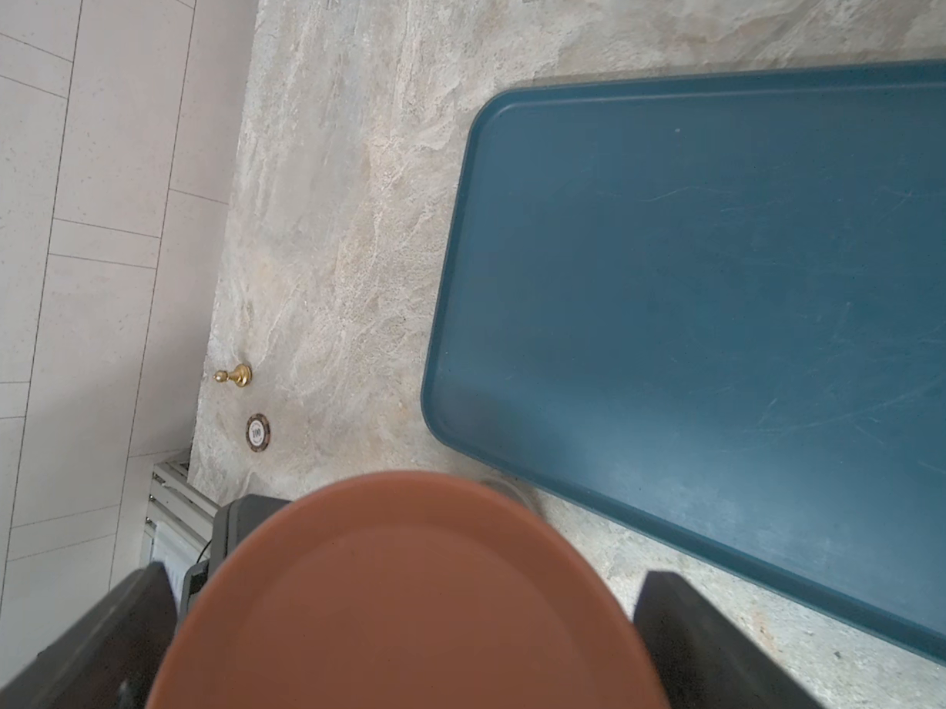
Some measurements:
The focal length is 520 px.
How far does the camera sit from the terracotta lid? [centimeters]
The distance from the camera to the terracotta lid is 7.9 centimetres.

